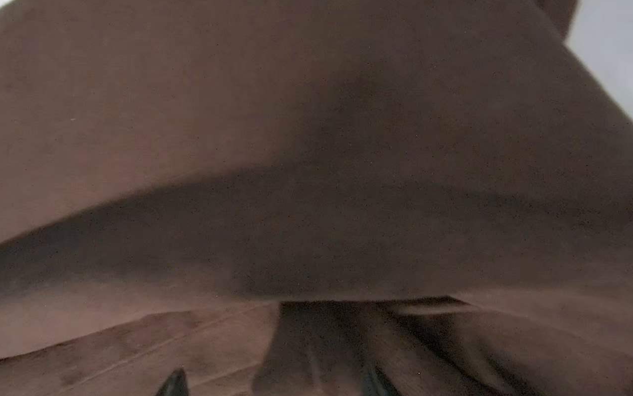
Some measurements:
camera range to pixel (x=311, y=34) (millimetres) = 145
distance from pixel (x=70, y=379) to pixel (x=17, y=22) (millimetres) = 177
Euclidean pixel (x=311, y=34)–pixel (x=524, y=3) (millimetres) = 78
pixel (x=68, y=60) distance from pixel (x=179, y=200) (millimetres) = 92
